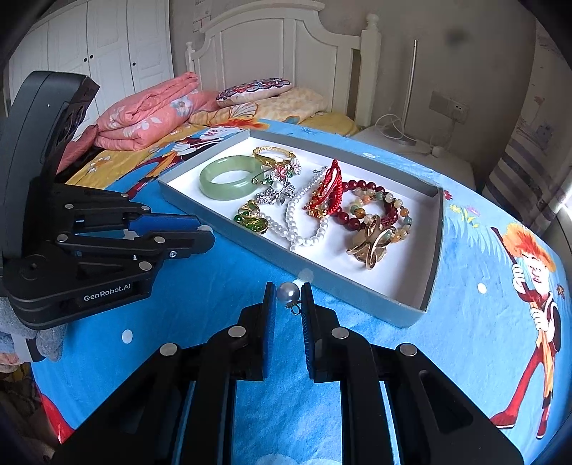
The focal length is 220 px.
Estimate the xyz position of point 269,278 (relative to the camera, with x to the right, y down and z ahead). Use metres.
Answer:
(-0.015, 0.033, 0.172)

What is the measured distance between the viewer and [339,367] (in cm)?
6.5

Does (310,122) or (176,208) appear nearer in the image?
(176,208)

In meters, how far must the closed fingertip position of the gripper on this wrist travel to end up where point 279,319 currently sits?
0.030

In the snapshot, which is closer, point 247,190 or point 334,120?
point 247,190

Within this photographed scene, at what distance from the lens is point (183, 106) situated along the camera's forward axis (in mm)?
918

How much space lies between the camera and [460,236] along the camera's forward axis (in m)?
0.199

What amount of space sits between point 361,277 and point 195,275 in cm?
13.8

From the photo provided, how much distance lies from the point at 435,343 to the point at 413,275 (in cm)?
6.3

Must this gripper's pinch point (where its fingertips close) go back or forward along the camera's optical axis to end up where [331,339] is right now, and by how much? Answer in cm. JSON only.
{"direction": "back", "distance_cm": 5.6}

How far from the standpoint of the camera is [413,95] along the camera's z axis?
27.92 inches

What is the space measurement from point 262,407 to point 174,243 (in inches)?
4.66

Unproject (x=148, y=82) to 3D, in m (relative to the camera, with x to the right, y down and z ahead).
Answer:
(-1.350, -1.495, 1.404)

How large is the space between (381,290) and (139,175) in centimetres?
38.3

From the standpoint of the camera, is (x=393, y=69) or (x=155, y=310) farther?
(x=393, y=69)

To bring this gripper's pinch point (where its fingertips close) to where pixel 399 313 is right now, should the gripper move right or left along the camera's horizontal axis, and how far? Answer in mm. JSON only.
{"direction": "right", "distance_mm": 72}

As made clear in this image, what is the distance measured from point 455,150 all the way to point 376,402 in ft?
3.576

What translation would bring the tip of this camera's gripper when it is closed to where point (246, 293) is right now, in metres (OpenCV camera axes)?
(-0.033, 0.007, 0.034)

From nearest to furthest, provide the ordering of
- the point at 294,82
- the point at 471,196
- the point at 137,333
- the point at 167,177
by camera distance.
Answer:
the point at 137,333 → the point at 167,177 → the point at 471,196 → the point at 294,82

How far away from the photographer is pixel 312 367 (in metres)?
0.067

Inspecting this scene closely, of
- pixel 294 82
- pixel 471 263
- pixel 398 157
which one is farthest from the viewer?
pixel 294 82

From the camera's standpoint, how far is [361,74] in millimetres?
753

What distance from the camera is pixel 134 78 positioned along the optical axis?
1.260 m

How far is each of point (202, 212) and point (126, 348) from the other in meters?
0.141

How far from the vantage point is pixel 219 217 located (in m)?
0.180

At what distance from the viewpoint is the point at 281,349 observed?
0.437 feet

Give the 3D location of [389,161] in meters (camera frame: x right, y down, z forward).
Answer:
(0.163, -0.119, 0.310)
